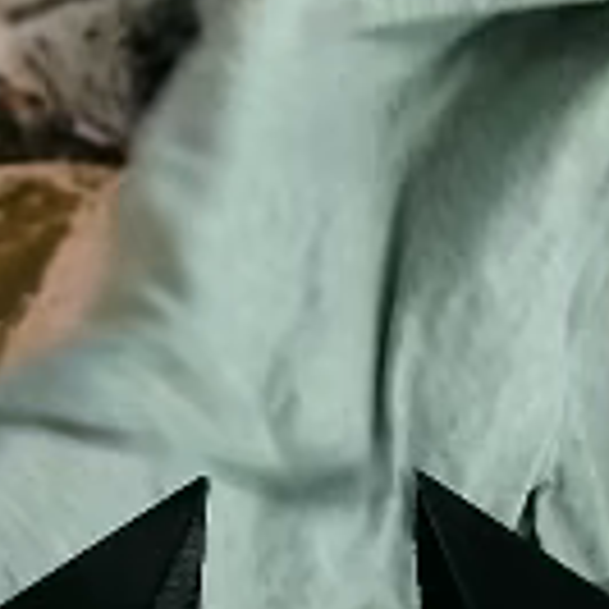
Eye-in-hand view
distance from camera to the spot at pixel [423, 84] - 530 millimeters
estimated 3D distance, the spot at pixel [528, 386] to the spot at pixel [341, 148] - 178 millimeters
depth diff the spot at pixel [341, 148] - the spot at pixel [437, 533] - 336 millimeters
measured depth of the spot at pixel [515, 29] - 586 millimeters
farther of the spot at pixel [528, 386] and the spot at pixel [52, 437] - The spot at pixel [528, 386]
